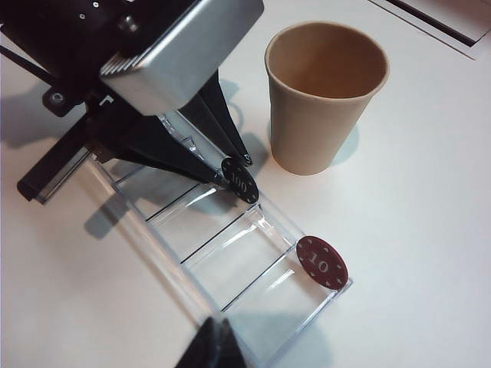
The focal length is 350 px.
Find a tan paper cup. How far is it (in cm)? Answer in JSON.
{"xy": [326, 68], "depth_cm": 25.7}
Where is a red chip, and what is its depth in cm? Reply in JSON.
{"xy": [321, 261], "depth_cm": 21.8}
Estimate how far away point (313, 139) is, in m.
0.235
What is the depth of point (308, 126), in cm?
22.2
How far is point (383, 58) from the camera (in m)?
0.217
